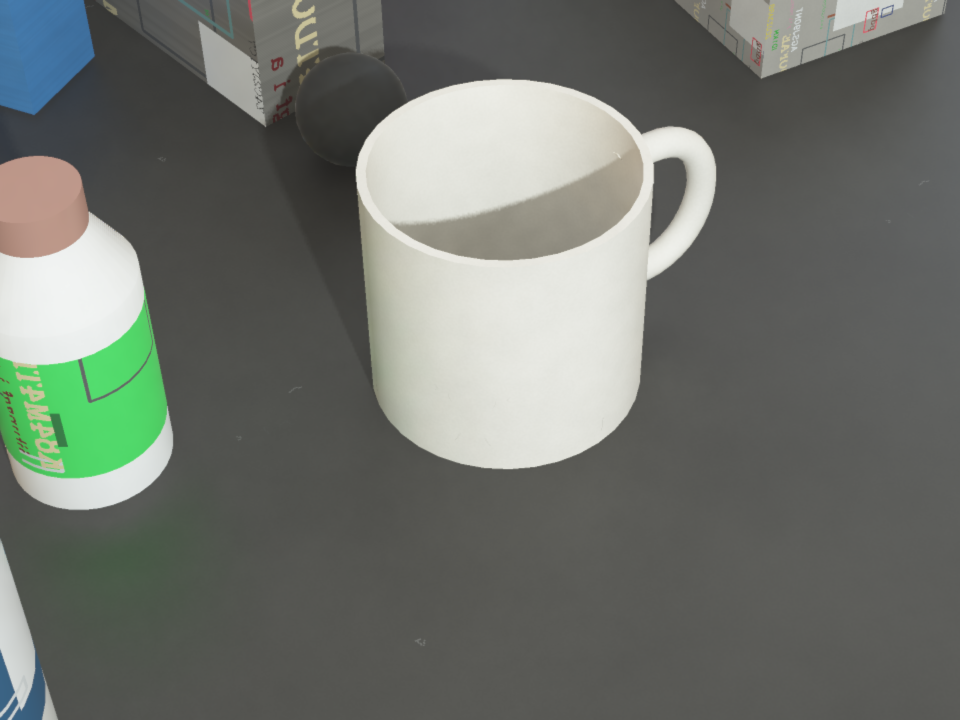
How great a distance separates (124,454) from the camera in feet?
1.844

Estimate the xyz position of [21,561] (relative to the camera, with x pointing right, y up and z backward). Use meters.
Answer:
(-0.142, -0.062, -0.558)

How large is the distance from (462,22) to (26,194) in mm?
293

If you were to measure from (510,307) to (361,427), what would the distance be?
8.9 cm

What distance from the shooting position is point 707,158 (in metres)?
0.594

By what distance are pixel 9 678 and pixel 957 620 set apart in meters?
0.274

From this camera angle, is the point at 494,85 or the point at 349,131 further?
the point at 349,131

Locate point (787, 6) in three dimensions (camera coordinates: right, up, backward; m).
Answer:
(0.121, 0.139, -0.709)

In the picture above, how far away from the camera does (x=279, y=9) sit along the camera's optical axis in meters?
0.681

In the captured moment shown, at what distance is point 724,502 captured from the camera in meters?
0.570

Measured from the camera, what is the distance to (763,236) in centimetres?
66.0

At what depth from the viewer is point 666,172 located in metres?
0.687

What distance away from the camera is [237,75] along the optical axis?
2.319 ft

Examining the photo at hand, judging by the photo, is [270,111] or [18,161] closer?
[18,161]

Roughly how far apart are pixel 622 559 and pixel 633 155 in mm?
126

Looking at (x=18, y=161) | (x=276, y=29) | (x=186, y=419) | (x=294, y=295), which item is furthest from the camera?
(x=276, y=29)

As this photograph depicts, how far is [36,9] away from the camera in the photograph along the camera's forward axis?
0.698 meters
